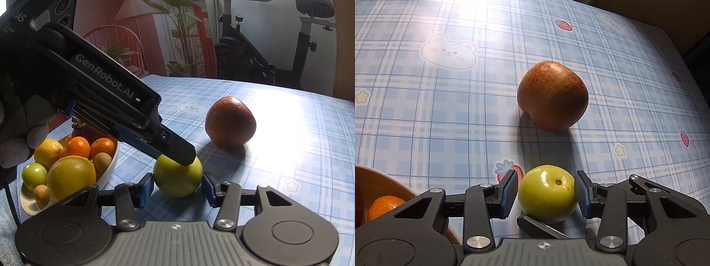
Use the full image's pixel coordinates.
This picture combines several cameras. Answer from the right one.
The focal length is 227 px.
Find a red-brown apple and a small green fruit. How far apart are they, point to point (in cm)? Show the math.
Red-brown apple: at (553, 96), depth ≈ 18.5 cm
Small green fruit: at (547, 194), depth ≈ 14.4 cm
Gap in the image plane ≈ 6.9 cm
Depth gap = 18.5 − 14.4 = 4.1 cm
Distance = √(gap in the image plane² + depth gap²) = √(6.9² + 4.1²) = 8.0 cm
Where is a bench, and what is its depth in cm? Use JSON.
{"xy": [428, 98], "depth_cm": 19.2}
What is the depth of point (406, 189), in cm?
12.6
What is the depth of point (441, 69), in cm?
21.1
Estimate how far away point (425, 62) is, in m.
0.207
